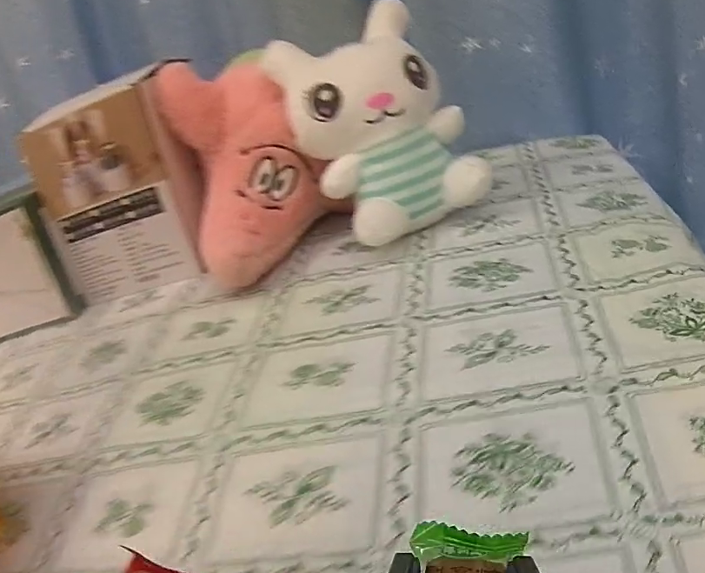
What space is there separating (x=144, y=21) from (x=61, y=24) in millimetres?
167

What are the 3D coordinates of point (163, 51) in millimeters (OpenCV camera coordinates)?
(-258, -321, 813)

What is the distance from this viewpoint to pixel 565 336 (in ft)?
1.115

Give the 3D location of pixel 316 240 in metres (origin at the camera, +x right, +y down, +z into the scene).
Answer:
(-0.031, -0.040, 0.563)

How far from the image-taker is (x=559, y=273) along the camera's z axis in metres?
0.400

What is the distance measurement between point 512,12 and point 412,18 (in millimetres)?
101

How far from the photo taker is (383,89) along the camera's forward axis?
0.474 metres

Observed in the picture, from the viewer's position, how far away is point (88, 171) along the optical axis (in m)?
0.545

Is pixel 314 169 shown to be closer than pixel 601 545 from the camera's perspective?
No

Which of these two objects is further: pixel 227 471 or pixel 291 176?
pixel 291 176

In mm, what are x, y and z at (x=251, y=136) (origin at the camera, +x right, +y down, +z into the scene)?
(-86, -127, 535)

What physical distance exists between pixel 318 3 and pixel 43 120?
0.977ft

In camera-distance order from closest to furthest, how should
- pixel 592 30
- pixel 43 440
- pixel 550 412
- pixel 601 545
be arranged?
pixel 601 545
pixel 550 412
pixel 43 440
pixel 592 30

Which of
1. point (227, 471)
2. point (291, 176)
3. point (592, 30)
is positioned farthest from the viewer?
point (592, 30)

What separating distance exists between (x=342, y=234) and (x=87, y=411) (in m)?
0.257

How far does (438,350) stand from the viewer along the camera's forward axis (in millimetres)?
361

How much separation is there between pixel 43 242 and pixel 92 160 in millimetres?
92

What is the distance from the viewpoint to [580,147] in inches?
24.32

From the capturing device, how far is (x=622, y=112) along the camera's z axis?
2.187 feet

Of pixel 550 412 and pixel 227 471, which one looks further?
pixel 227 471

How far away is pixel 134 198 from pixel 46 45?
49.7 cm

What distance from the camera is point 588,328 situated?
1.116 ft

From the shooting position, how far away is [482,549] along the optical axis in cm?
13.7
